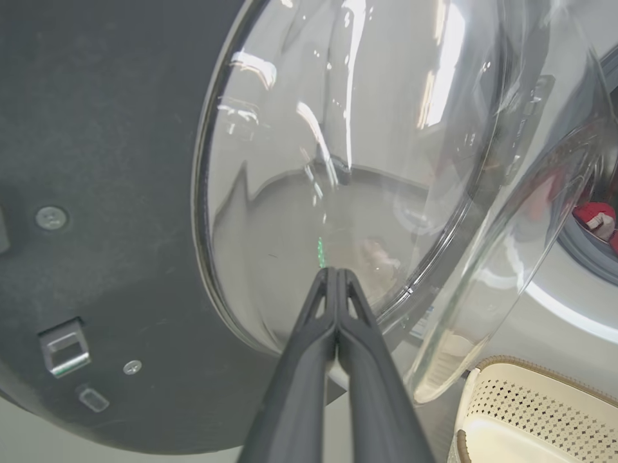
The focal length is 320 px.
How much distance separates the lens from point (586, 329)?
0.40m

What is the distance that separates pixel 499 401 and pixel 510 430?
53 millimetres

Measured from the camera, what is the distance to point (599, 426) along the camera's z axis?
402 millimetres

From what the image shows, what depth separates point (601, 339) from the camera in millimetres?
388

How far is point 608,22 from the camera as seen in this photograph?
280 millimetres

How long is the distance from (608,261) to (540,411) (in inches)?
10.71

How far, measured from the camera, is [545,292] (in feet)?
1.35

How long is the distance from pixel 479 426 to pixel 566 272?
294 millimetres

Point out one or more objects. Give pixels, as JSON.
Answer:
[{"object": "door", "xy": [341, 148]}]

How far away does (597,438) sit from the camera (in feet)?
1.34

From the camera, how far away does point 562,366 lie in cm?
44.1

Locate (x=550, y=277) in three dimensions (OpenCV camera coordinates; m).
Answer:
(0.341, 0.065, 0.403)

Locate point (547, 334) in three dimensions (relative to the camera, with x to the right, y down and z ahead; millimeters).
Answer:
(369, 159, 436)

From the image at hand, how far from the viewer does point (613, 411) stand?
38.2cm
